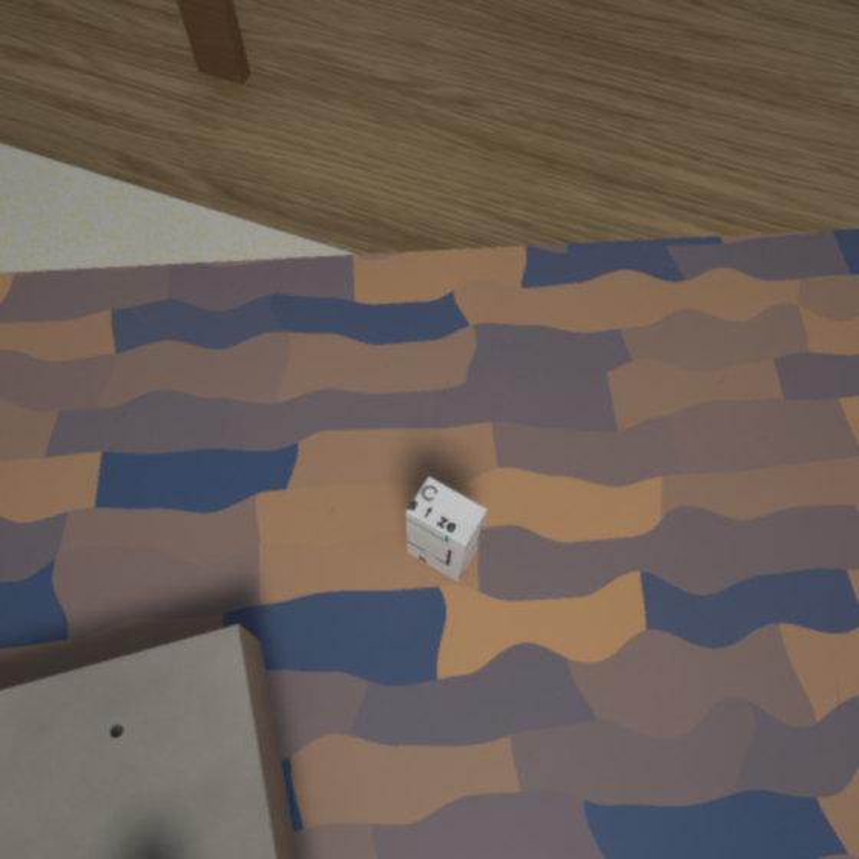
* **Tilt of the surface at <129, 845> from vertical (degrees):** 90
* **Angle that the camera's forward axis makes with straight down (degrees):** 26
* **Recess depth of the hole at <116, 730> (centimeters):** 0.6
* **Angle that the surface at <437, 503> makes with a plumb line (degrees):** 90
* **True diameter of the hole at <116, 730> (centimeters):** 0.5
